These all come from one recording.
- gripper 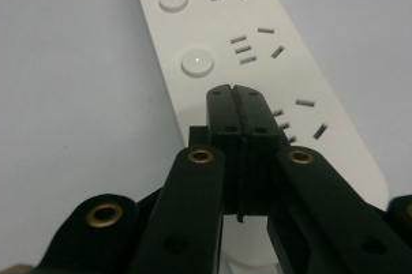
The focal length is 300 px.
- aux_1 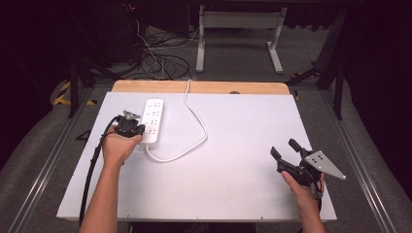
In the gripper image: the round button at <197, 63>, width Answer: about 1.4 cm
